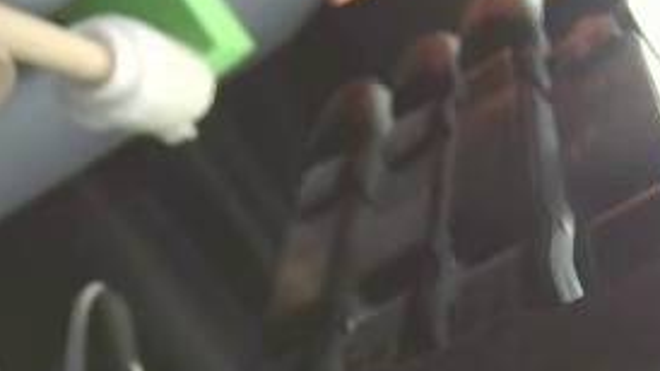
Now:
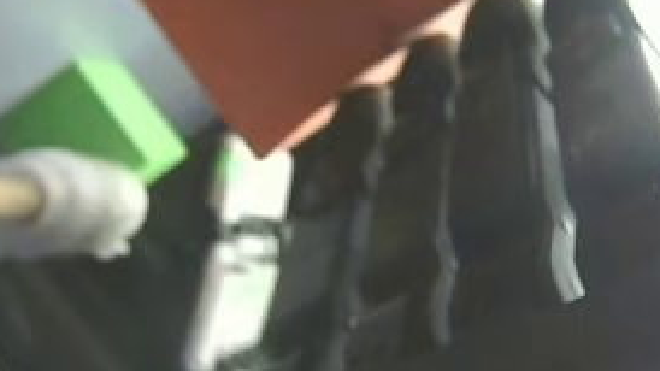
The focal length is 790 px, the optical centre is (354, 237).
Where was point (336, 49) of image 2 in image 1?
out of view
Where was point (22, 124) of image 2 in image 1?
[94, 6]
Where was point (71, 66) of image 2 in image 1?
out of view
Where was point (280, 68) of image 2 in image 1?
out of view
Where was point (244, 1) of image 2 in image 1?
out of view
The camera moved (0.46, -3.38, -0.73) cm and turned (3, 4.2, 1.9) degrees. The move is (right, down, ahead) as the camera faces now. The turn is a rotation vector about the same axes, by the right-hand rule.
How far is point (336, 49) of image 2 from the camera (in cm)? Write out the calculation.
Same point in image 1: out of view, so can't triangulate
Depth ≈ 18.3 cm
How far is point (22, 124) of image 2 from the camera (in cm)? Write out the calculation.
Same point in image 1: (94, 6)
Lens distortion: small
With the camera's turn undone = (94, 6) rotated by (-3, -4.2, -1.9) degrees = (25, 54)
Parallax in y = 54 - 124 = -70 px
Pixels from centre = 54 - 237 = -183 px
Depth = (focal length · move down - pixels from centre · move ahead) / parallax = (790 · (-3.38) - (-183) · (-0.73)) / (-70) = (-2670.2 - 133.59) / (-70) = -2803.79 / (-70) = 40.1 cm
